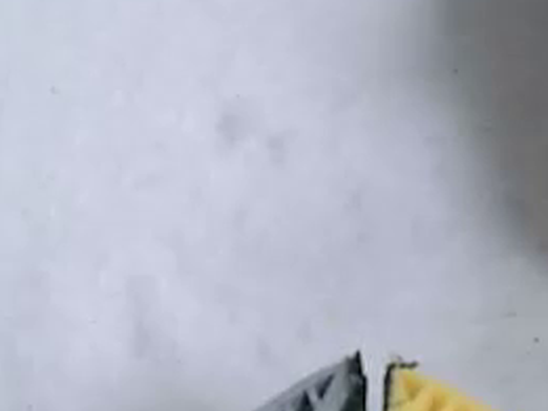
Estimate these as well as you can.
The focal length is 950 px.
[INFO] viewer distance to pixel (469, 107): 8.8 inches
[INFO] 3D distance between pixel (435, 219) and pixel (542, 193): 1.0 inches
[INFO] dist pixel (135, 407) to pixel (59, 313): 1.2 inches
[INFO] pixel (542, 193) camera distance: 8.1 inches
